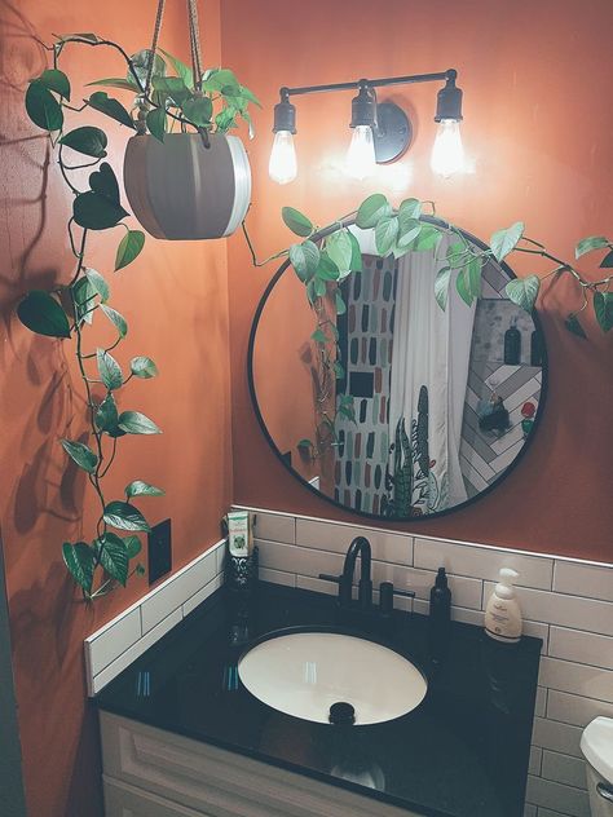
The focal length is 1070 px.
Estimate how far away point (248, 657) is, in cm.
217.5
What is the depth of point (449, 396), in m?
2.20
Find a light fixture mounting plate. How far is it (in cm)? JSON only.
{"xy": [391, 132], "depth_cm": 214.7}
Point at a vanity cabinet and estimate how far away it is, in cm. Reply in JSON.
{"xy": [211, 781], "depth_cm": 197.1}
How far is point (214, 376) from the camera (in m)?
2.38
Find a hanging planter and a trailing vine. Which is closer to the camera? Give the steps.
Hanging planter: pixel (188, 185), depth ≈ 168.4 cm
Trailing vine: pixel (91, 286), depth ≈ 185.6 cm
Depths: 168.4 < 185.6
Closer: hanging planter
